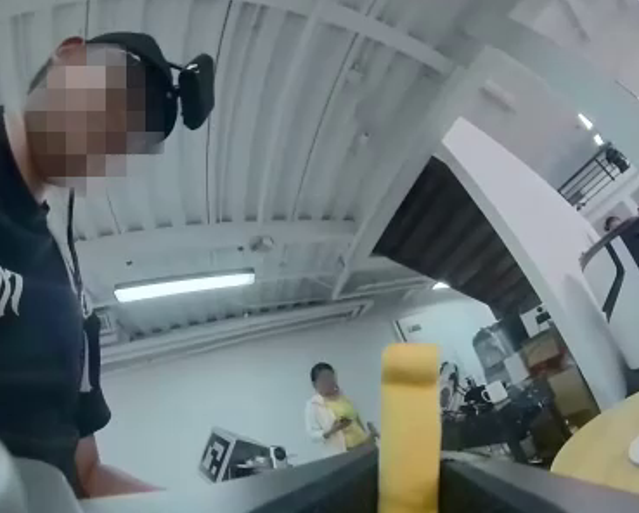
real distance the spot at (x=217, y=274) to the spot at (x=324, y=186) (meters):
1.14
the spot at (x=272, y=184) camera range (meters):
2.17
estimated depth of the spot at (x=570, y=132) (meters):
4.39
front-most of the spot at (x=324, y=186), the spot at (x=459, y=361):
spot at (x=324, y=186)
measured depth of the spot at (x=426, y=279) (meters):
3.78
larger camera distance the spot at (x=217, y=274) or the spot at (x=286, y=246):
spot at (x=286, y=246)
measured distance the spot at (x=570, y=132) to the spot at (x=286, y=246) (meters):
6.92
